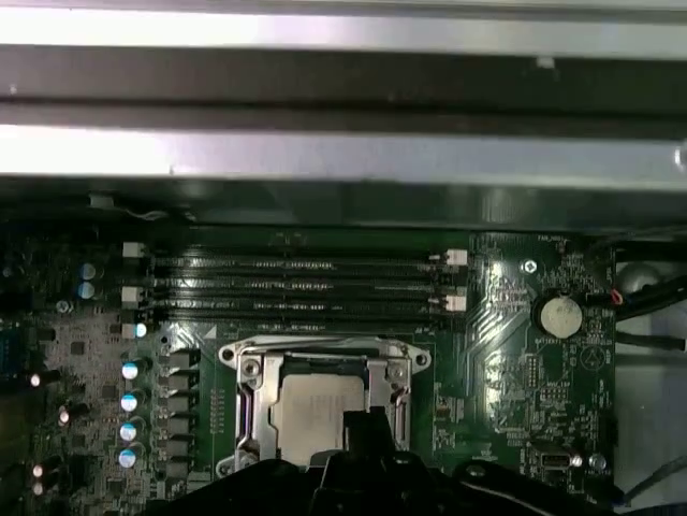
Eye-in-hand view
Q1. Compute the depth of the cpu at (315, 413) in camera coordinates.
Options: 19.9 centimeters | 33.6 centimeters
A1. 19.9 centimeters

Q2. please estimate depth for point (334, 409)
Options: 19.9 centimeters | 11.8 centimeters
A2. 19.9 centimeters

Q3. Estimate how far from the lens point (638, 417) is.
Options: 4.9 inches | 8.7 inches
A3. 8.7 inches

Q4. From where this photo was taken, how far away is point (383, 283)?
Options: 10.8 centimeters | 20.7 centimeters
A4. 20.7 centimeters

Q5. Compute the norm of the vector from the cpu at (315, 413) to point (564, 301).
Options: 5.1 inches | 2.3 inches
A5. 5.1 inches

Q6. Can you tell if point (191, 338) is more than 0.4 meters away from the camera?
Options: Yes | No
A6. No

